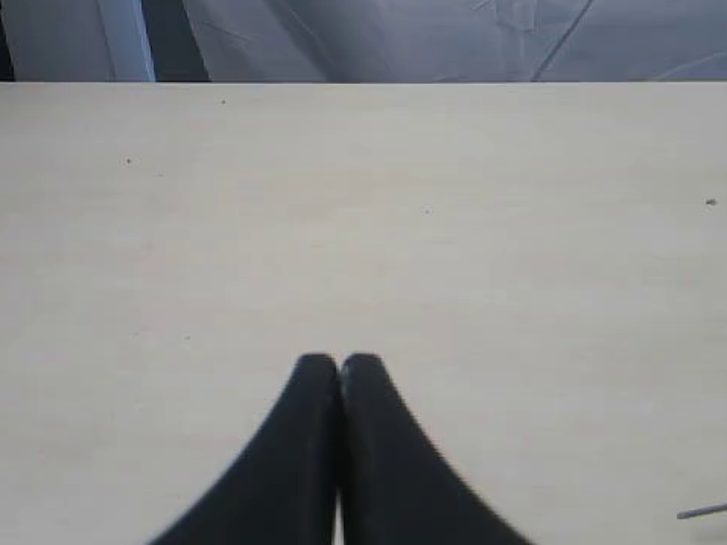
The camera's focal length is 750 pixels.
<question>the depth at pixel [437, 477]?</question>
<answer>84mm</answer>
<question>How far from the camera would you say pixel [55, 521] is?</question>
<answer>326mm</answer>
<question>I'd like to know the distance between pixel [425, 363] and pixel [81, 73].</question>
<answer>876mm</answer>
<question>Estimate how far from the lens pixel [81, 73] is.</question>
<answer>1072mm</answer>
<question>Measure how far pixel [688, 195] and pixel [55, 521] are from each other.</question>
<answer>448mm</answer>
